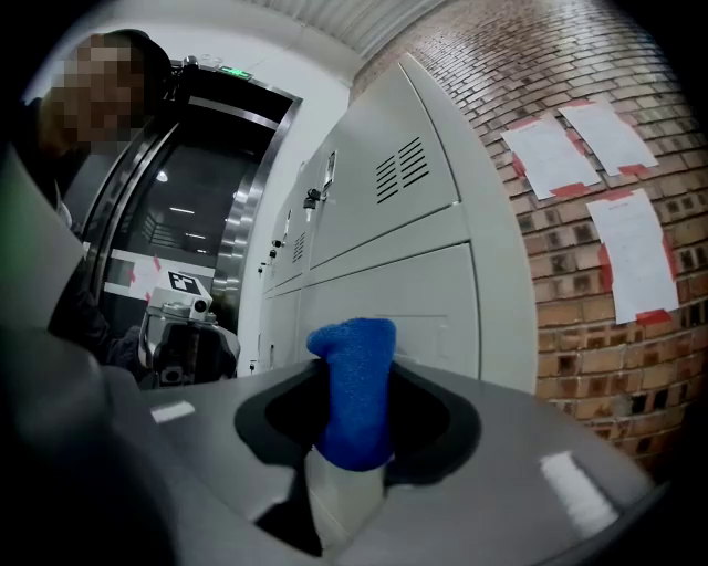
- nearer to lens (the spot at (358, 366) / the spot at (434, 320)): spot at (358, 366)
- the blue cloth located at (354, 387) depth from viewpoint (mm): 84
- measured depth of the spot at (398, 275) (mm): 144
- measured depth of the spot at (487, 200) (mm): 92
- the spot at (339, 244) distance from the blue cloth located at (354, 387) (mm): 185
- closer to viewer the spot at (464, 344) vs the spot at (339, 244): spot at (464, 344)
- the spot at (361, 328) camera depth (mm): 97
